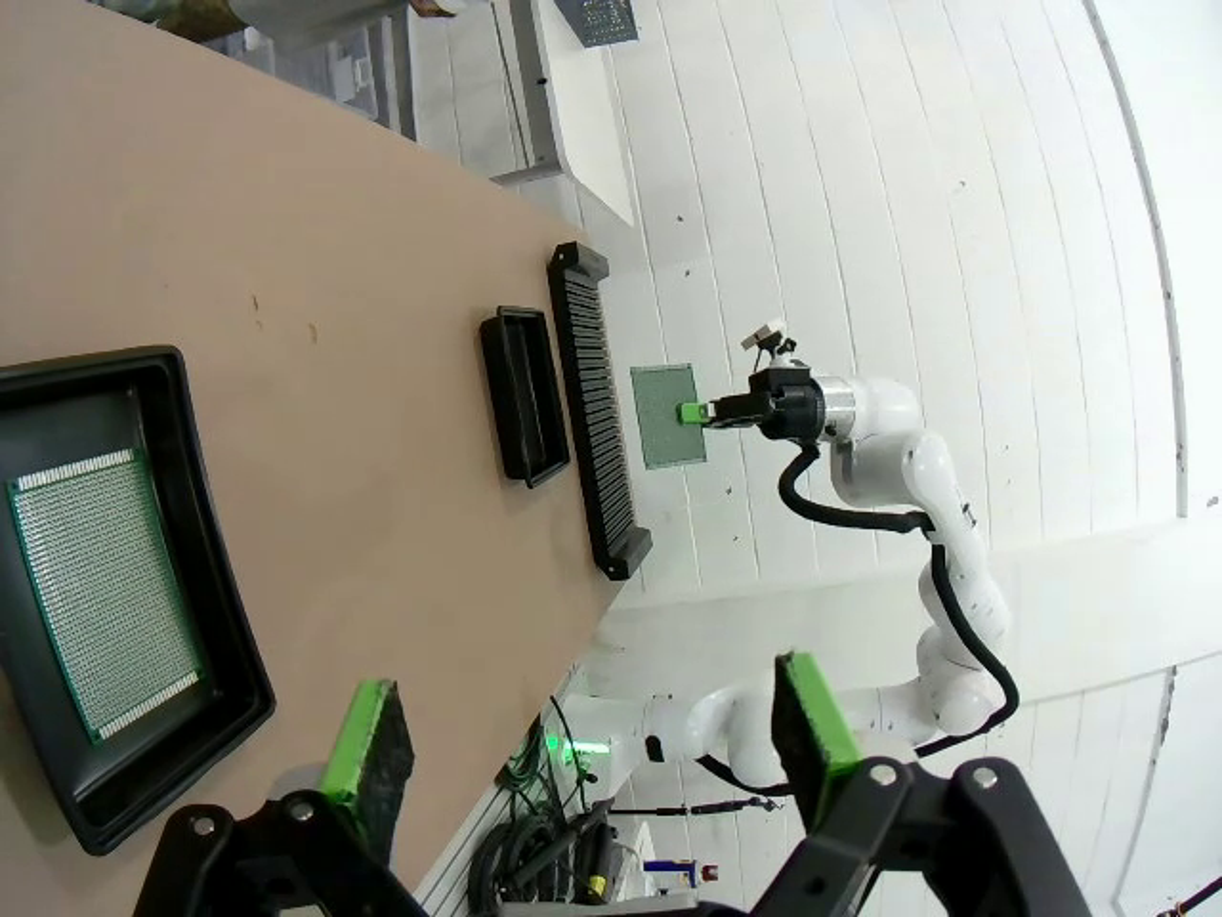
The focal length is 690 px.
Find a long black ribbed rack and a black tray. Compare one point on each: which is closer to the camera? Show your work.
Long black ribbed rack: pixel (621, 543), depth ≈ 102.1 cm
Black tray: pixel (73, 409), depth ≈ 24.0 cm
Depths: 24.0 < 102.1
Closer: black tray
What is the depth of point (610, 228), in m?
2.066
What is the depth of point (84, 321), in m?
0.248
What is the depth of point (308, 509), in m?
0.401
